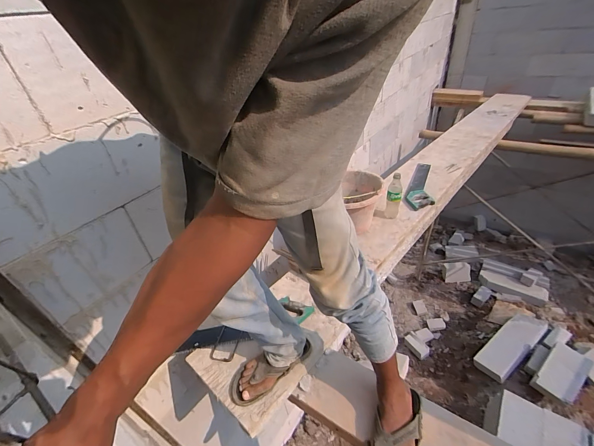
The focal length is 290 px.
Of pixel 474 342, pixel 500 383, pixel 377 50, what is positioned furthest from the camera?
pixel 474 342

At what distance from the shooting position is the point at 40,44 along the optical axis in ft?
1.78

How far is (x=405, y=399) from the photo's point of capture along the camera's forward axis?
2.381ft

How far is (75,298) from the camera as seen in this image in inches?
27.92

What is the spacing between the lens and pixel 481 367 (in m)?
2.12

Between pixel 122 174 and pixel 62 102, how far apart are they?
0.19 metres

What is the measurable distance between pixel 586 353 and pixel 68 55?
276.3 cm

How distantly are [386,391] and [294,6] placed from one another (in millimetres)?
744

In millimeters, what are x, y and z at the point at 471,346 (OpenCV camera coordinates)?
(1399, 988, 2310)

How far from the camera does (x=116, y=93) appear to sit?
0.67 meters

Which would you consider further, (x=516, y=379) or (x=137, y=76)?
(x=516, y=379)

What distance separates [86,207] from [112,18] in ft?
2.10

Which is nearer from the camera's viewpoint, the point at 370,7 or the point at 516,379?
the point at 370,7

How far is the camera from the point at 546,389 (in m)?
1.72

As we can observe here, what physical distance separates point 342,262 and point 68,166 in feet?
2.05

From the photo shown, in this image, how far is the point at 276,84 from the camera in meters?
0.20

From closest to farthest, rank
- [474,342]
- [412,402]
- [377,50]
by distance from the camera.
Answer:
[377,50], [412,402], [474,342]

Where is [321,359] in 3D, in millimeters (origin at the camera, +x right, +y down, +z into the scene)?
(75, 418, 884)

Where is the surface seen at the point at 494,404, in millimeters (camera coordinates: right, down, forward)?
(1255, 1154, 1830)

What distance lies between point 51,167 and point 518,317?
9.597 ft

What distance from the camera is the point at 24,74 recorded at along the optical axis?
0.54m

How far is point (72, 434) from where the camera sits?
0.807 feet

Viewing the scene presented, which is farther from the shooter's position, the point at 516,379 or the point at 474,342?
the point at 474,342
